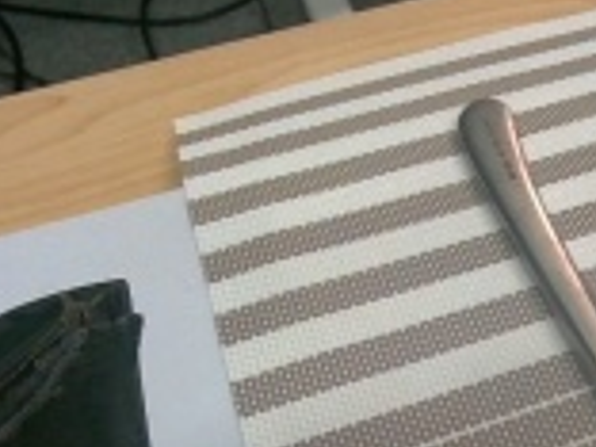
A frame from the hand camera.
Q1. How far into the scene is point (24, 242), counting from the camera in centimeters? Round it. Digits only.
A1. 26

Q2. Tell me the distance from the viewpoint to point (70, 276). Give it in centimeters. Round it. Digits only.
A2. 25

Q3. the depth at point (154, 40) in centimeters? Round it. Digits only.
A3. 144

Q4. Depth of point (311, 78) from the viewer in centimeters? Round it. Digits only.
A4. 32

Q5. please estimate depth for point (364, 395)
Give it in centimeters. Round it. Digits only.
A5. 20

Q6. What is the distance between the camera and point (143, 5) in centimeters? Round it. Digits only.
A6. 151

Q7. Along the viewing direction, how far away is point (36, 1) in centimeters? Round it. Digits only.
A7. 157

